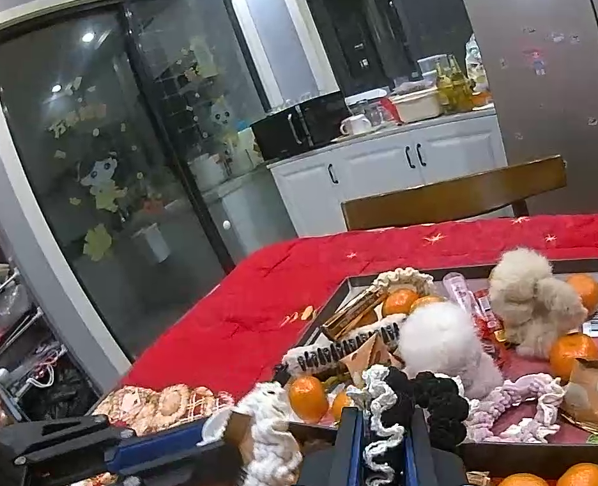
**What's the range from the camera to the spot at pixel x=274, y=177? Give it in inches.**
91.7 inches.

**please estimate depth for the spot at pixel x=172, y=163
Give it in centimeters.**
196.1 centimeters.

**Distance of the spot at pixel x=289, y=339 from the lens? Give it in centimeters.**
46.2 centimeters.

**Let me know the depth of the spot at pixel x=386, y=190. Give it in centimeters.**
191.4 centimeters.

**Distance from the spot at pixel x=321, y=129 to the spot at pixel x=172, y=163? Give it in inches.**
31.1 inches.

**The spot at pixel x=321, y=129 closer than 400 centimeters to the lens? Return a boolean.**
True

